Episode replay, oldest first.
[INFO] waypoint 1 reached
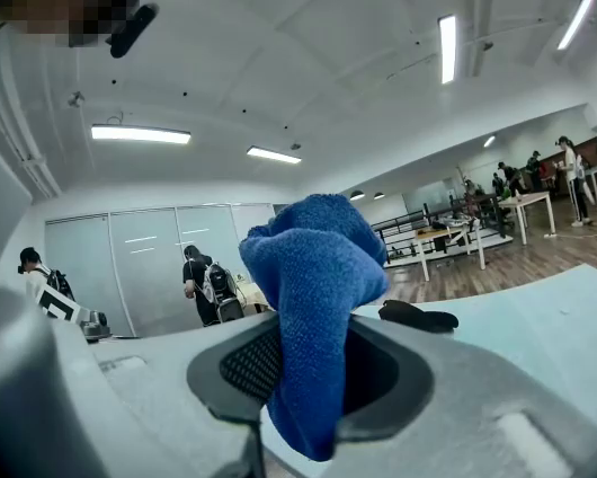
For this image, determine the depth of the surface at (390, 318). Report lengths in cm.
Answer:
50 cm
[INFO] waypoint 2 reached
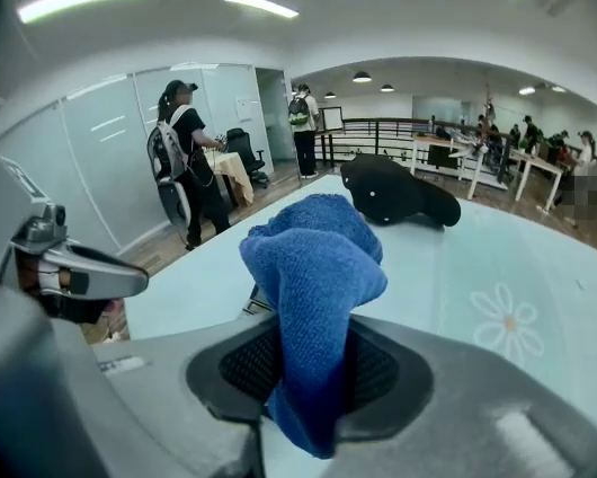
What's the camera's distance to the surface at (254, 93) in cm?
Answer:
255 cm
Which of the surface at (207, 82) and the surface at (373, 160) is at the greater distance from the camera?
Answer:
The surface at (207, 82)
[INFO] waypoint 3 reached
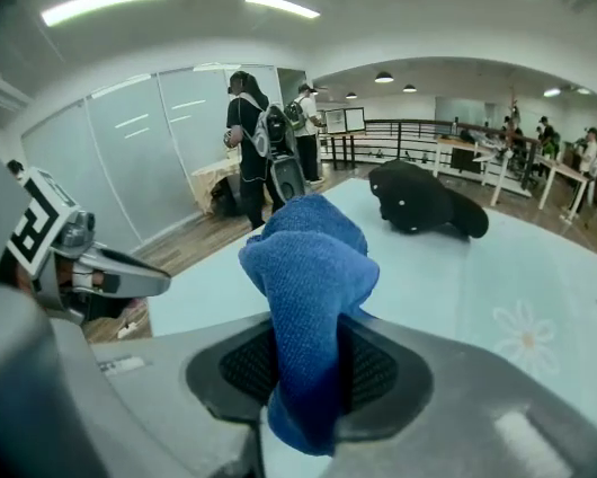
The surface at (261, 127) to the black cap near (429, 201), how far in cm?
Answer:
124 cm
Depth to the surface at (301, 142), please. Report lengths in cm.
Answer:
246 cm
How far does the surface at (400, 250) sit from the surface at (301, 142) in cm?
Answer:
266 cm
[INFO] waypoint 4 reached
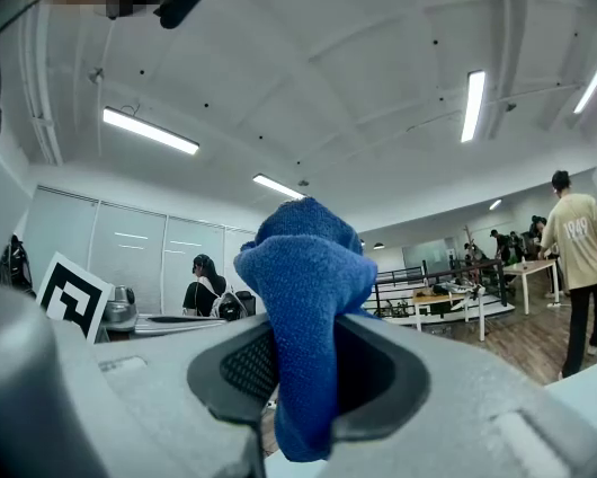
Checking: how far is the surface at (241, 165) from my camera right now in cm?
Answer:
309 cm
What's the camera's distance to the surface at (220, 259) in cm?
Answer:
292 cm
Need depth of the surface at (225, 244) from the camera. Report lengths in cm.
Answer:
308 cm
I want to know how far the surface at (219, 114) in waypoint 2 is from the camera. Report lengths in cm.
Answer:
231 cm
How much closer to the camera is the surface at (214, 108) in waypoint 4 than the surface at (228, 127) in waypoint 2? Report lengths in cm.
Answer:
56 cm
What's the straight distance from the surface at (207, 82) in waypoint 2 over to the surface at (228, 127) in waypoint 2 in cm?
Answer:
84 cm
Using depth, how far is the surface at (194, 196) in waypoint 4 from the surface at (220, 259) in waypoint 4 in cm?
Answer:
122 cm
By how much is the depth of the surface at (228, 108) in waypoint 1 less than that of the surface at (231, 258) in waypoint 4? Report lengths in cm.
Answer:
88 cm
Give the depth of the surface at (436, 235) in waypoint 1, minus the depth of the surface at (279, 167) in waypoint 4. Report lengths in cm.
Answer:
-115 cm
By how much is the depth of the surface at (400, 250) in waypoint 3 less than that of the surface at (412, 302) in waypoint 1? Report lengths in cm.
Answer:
158 cm
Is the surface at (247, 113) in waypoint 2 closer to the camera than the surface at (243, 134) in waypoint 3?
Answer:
Nope
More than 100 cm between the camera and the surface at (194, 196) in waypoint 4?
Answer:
Yep
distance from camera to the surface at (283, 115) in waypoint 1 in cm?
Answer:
272 cm
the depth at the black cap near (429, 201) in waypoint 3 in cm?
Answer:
25 cm
